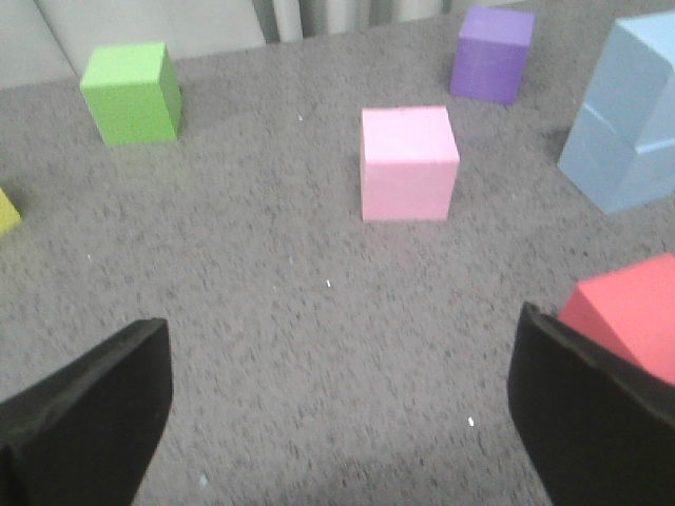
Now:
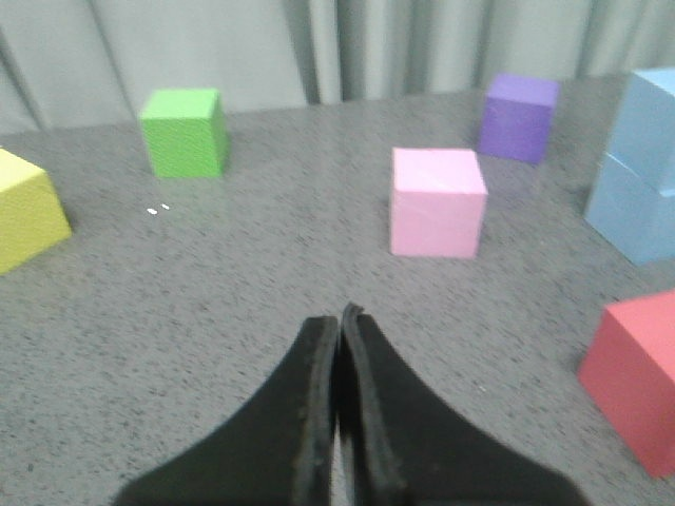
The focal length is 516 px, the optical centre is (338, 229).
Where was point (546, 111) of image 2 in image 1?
[522, 50]
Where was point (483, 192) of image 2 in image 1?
[456, 158]
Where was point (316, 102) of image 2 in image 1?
[276, 41]
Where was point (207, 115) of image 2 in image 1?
[155, 77]
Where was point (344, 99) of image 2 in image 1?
[305, 35]
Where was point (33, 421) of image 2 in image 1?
hidden
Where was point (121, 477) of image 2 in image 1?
hidden
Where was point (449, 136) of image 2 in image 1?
[419, 76]
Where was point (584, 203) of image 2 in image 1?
[558, 150]
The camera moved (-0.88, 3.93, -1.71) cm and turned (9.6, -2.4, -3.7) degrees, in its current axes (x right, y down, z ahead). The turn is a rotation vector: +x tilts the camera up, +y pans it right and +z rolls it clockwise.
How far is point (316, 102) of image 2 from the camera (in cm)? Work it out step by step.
In image 1: (276, 41)
Lens distortion: small
Corrected for the turn = (276, 41) rotated by (-9.6, 2.4, 3.7) degrees = (309, 132)
Parallax in y = 132 - 102 = 30 px
Pixels from centre = 132 - 229 = -97 px
Depth = (focal length · move down - pixels from centre · move ahead) / parallax = (516 · 3.93 - (-97) · (-1.71)) / 30 = (2027.88 - 165.87) / 30 = 1862.01 / 30 = 62.1 cm
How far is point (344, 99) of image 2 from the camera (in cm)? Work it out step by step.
In image 1: (305, 35)
Lens distortion: small
Corrected for the turn = (305, 35) rotated by (-9.6, 2.4, 3.7) degrees = (337, 128)
Parallax in y = 128 - 99 = 29 px
Pixels from centre = 128 - 229 = -101 px
Depth = (focal length · move down - pixels from centre · move ahead) / parallax = (516 · 3.93 - (-101) · (-1.71)) / 29 = (2027.88 - 172.71) / 29 = 1855.17 / 29 = 64.0 cm
